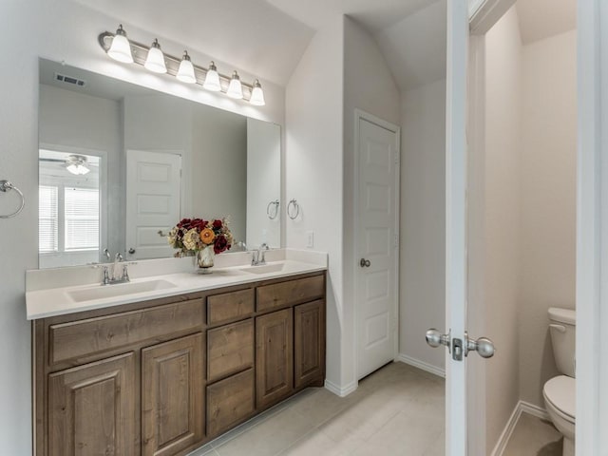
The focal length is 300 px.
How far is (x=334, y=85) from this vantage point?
7.41ft

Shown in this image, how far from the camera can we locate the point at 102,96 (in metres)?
1.76

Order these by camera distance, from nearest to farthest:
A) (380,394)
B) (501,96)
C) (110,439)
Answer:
(110,439)
(501,96)
(380,394)

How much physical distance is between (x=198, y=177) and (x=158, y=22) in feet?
3.25

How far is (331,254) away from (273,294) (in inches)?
23.2

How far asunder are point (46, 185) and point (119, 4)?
1.13 meters

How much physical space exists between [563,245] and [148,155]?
2678 mm

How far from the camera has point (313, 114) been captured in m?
2.44

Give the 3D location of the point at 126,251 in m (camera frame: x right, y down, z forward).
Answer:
(-1.11, 0.15, 1.86)

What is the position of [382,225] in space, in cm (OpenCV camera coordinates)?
(70, -2, 264)

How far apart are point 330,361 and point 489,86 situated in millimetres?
2074

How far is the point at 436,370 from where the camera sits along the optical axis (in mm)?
2588

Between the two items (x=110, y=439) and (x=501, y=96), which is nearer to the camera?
(x=110, y=439)

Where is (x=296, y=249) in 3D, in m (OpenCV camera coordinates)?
(-0.06, 0.19, 2.60)

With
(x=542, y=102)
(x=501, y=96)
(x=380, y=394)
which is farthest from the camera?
(x=380, y=394)

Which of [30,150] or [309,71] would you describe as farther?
[309,71]

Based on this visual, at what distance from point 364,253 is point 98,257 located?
185 centimetres

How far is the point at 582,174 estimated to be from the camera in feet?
2.15

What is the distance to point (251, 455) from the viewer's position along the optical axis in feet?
5.42

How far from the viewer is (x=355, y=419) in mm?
1970

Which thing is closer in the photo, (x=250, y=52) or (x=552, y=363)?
(x=552, y=363)

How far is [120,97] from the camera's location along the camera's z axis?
1821 millimetres

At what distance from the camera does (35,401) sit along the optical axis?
1.17m
